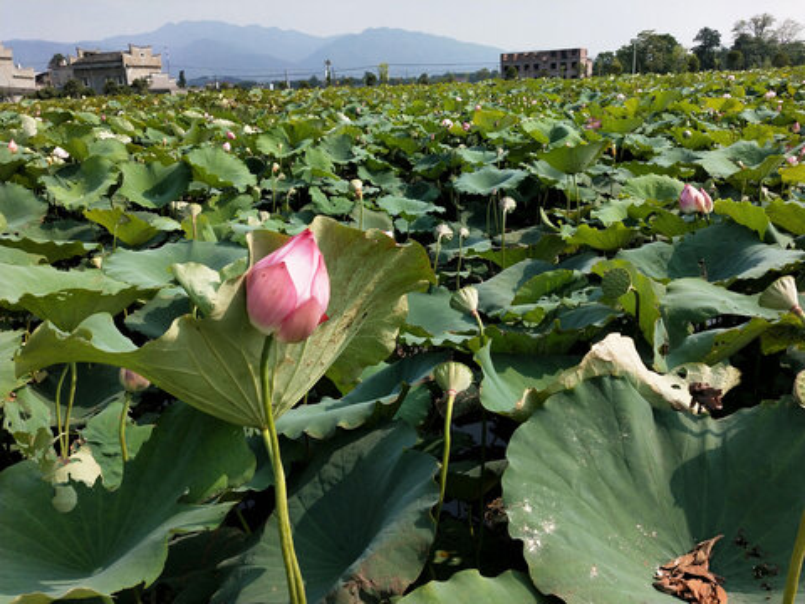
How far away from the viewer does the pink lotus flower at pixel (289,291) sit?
40.4 inches

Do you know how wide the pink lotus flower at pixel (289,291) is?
3.6 inches

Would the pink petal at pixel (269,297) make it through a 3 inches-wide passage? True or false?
true

